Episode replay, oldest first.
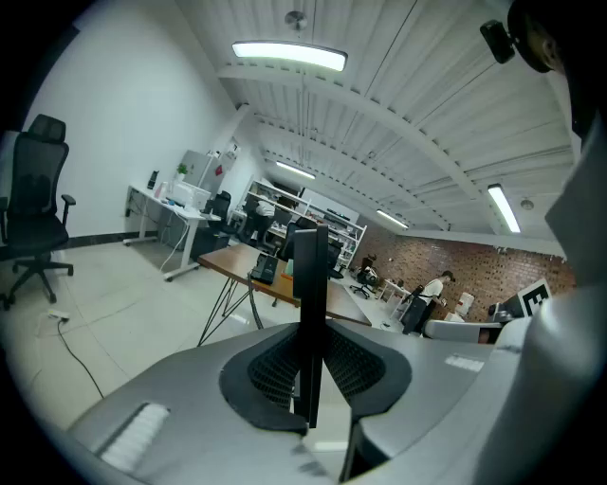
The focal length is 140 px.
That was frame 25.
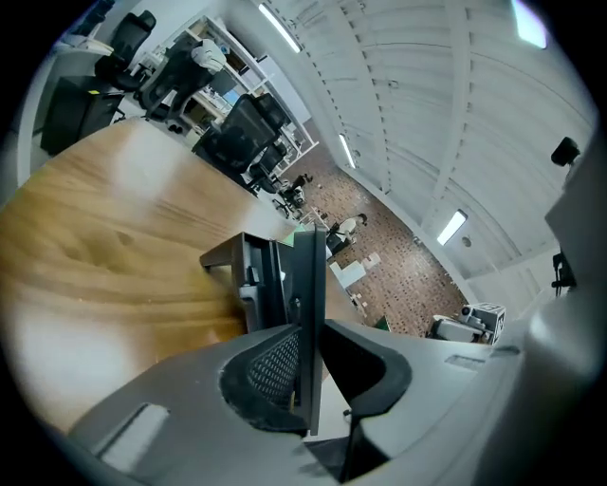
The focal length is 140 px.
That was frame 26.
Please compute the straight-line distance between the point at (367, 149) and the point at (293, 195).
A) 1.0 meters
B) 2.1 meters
B)
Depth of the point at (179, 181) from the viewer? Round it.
0.2 meters
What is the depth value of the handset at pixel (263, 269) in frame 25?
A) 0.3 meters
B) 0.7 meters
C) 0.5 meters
B)
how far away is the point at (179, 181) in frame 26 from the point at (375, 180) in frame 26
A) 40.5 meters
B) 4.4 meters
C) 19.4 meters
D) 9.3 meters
B)
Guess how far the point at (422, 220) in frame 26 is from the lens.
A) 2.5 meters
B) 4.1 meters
A)
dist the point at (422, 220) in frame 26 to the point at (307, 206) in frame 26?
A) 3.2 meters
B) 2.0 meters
A)
